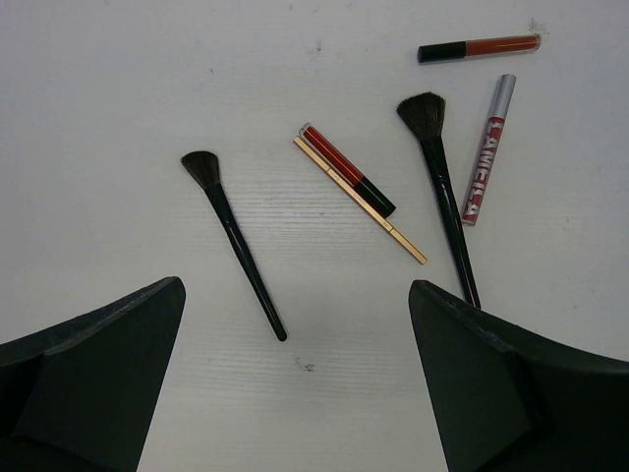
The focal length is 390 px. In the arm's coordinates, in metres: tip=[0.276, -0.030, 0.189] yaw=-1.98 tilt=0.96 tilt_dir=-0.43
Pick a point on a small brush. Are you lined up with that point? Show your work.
Small brush: at (236, 251)
Going straight down, the gripper lands at: (300, 277)
Gap right in the picture ≈ -0.053 m
Gap up in the picture ≈ 0.021 m
Picture right, in the arm's axes = (cos(yaw), sin(yaw)) = (cos(-1.98), sin(-1.98)) = (-0.398, -0.917)
Picture up, in the arm's axes = (-sin(yaw), cos(yaw)) = (0.917, -0.398)
Move = gap right × picture right + gap up × picture up = -0.053 × (-0.398, -0.917) + 0.021 × (0.917, -0.398) = (0.040, 0.040) m
Goal = tip + move = (0.276, -0.030) + (0.040, 0.040) = (0.316, 0.010) m
Length of the move = √(0.040² + 0.040²) = 0.057 m
Lined up (within 0.02 m)? 0.057 ≥ 0.02, so no
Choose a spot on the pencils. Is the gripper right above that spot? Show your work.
Pencils: at (345, 183)
Going straight down, the gripper lands at: (300, 277)
Gap right in the picture ≈ 0.038 m
Gap up in the picture ≈ 0.079 m
Picture right, in the arm's axes = (cos(yaw), sin(yaw)) = (cos(-1.98), sin(-1.98)) = (-0.398, -0.917)
Picture up, in the arm's axes = (-sin(yaw), cos(yaw)) = (0.917, -0.398)
Move = gap right × picture right + gap up × picture up = 0.038 × (-0.398, -0.917) + 0.079 × (0.917, -0.398) = (0.057, -0.066) m
Goal = tip + move = (0.276, -0.030) + (0.057, -0.066) = (0.333, -0.096) m
Length of the move = √(0.057² + (-0.066)²) = 0.087 m
Lined up (within 0.02 m)? 0.087 ≥ 0.02, so no
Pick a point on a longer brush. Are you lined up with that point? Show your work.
Longer brush: at (444, 211)
Going straight down, the gripper lands at: (300, 277)
Gap right in the picture ≈ 0.120 m
Gap up in the picture ≈ 0.054 m
Picture right, in the arm's axes = (cos(yaw), sin(yaw)) = (cos(-1.98), sin(-1.98)) = (-0.398, -0.917)
Picture up, in the arm's axes = (-sin(yaw), cos(yaw)) = (0.917, -0.398)
Move = gap right × picture right + gap up × picture up = 0.120 × (-0.398, -0.917) + 0.054 × (0.917, -0.398) = (0.002, -0.132) m
Goal = tip + move = (0.276, -0.030) + (0.002, -0.132) = (0.278, -0.162) m
Length of the move = √(0.002² + (-0.132)²) = 0.132 m
Lined up (within 0.02 m)? 0.132 ≥ 0.02, so no
